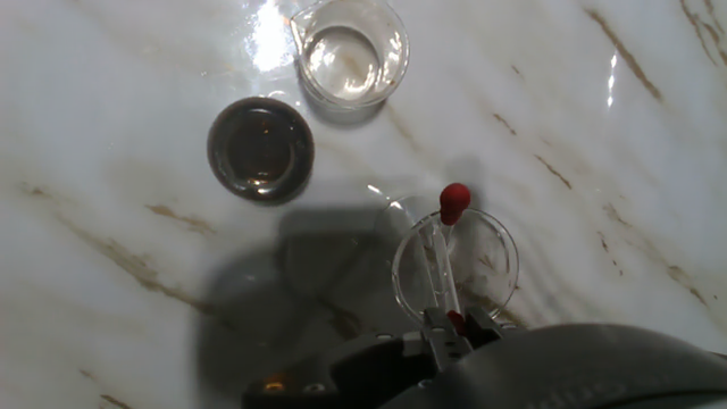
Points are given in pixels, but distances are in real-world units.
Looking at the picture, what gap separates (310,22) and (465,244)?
0.186 metres

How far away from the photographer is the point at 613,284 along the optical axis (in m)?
0.399

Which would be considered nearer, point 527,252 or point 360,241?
point 360,241

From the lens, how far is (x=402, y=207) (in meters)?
0.360

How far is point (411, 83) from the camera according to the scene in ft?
1.141

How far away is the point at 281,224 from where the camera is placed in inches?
13.69

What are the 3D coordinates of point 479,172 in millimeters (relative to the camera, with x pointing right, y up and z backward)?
(78, 25, -366)

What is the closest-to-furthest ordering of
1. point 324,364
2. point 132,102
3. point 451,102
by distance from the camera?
1. point 324,364
2. point 132,102
3. point 451,102

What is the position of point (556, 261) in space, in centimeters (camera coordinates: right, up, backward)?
(14.0, -4.2, -38.8)

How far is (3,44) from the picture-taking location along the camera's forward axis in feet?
0.990

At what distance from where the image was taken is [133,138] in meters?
0.323

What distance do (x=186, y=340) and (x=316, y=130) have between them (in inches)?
6.58

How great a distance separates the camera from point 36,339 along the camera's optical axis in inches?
13.09

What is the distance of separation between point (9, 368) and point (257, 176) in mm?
229

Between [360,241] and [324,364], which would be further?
[360,241]

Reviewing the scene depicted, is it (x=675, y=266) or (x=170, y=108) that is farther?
(x=675, y=266)

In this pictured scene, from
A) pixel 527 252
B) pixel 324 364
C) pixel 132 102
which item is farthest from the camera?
pixel 527 252

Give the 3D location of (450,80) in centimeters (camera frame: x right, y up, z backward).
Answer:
(5.5, 8.7, -35.2)

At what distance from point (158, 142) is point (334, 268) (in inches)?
5.57

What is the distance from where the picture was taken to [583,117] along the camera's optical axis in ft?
1.223

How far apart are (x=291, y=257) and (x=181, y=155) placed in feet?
0.321

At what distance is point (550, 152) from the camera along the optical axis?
14.69 inches

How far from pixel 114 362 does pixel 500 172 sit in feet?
0.967
